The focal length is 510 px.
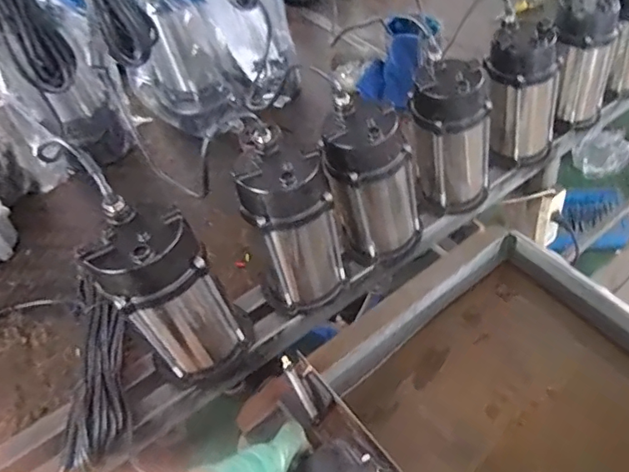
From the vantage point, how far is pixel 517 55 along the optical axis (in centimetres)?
84.7

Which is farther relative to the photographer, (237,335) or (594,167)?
(594,167)

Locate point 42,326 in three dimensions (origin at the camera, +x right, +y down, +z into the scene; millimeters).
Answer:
(-419, 145, 936)

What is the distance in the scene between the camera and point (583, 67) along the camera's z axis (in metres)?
0.932

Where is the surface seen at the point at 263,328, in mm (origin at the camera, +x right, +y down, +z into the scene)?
(-72, 146, 846)

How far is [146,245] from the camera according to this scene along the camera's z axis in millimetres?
638

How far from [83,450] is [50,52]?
1.856 feet

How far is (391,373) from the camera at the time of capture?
0.835m

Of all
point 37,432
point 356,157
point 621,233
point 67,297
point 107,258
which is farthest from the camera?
point 621,233

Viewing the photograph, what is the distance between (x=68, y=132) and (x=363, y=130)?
27.44 inches

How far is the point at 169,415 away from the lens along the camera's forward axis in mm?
811

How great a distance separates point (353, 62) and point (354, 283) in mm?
687

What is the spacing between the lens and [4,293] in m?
1.024

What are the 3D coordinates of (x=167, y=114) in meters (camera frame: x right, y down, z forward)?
(-0.318, -0.277, 1.276)

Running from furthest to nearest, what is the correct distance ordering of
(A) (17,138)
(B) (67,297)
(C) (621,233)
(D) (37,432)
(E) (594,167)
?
(E) (594,167) > (C) (621,233) > (A) (17,138) > (B) (67,297) > (D) (37,432)

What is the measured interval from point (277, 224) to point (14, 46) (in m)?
0.461

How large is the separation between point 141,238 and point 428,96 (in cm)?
44.4

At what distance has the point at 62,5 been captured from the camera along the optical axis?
1.050 m

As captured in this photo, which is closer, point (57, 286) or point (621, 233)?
point (57, 286)

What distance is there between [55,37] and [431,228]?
2.134 ft

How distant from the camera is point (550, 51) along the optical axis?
0.837m

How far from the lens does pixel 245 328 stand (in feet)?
2.733

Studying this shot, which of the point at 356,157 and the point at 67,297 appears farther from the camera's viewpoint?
the point at 67,297
